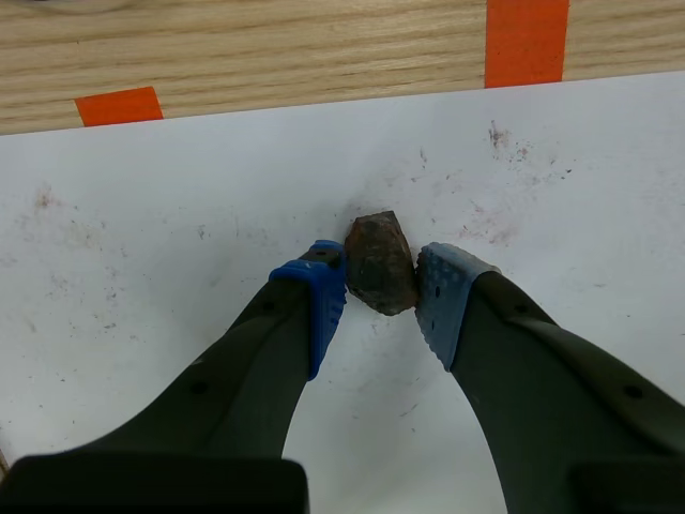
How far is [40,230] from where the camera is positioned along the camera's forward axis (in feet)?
0.38

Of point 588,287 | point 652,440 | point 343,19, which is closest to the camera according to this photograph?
point 652,440

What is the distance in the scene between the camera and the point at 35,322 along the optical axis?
125 millimetres

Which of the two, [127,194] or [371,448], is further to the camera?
[371,448]

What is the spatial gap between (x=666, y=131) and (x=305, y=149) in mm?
97

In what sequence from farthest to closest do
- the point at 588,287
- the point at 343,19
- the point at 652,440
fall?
the point at 588,287
the point at 343,19
the point at 652,440

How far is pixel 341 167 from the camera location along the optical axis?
11.3 centimetres

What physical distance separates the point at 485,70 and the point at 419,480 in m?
0.14

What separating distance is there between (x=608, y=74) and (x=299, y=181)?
0.277ft

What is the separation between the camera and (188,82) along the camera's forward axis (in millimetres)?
104

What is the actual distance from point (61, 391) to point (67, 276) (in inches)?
1.63

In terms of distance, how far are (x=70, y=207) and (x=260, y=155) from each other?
0.05 meters

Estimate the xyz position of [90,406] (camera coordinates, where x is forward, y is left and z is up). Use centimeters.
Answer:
(13.7, 8.4, -4.6)

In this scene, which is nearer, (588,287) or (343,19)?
(343,19)

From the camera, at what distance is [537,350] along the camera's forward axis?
8.6 centimetres

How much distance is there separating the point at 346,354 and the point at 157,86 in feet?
0.30

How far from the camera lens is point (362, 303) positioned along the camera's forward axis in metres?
0.13

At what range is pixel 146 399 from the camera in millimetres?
137

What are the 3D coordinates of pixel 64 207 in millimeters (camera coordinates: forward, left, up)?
(113, 77, 16)

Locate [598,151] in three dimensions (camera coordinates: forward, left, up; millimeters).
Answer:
(114, -69, 31)

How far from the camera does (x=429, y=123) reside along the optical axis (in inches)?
4.30

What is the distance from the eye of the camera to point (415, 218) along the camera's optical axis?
0.12 m

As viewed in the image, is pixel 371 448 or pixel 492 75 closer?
pixel 492 75
